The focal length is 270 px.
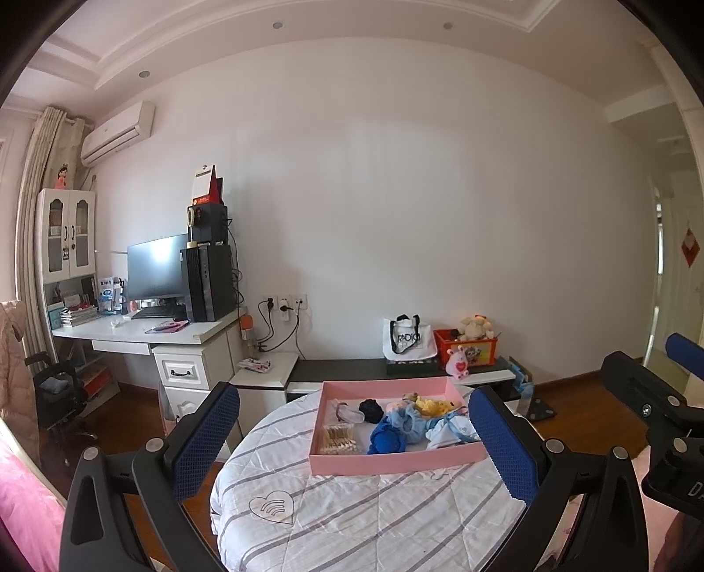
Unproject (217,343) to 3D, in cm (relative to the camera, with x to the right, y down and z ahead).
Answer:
(-62.4, 13.4, 117.5)

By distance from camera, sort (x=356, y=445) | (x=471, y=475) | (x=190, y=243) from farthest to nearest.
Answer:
(x=190, y=243)
(x=356, y=445)
(x=471, y=475)

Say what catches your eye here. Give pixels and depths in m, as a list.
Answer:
- navy pom (371, 409): 0.509 m
- dark blue crocheted ball (388, 441): 0.399 m
- yellow toy (434, 405): 0.465 m
- pink tray (398, 463): 0.343 m
- round counter (352, 519): 0.263 m

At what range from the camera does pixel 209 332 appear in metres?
1.098

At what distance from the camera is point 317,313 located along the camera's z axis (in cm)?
146.1

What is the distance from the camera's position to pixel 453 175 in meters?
1.275

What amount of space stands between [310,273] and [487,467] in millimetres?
1242

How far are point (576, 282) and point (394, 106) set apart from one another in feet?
5.168

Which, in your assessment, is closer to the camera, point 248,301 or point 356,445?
point 356,445

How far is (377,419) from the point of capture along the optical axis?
0.498 meters

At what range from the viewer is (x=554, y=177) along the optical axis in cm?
123.8

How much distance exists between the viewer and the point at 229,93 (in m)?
1.147

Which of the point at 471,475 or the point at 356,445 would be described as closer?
the point at 471,475

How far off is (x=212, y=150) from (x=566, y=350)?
102.95 inches

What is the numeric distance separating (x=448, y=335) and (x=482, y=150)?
1.077 m

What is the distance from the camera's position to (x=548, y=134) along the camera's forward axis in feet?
3.845

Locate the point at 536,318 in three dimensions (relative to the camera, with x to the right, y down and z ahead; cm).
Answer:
(114.4, 2.4, 145.2)

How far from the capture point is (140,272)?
4.265 feet
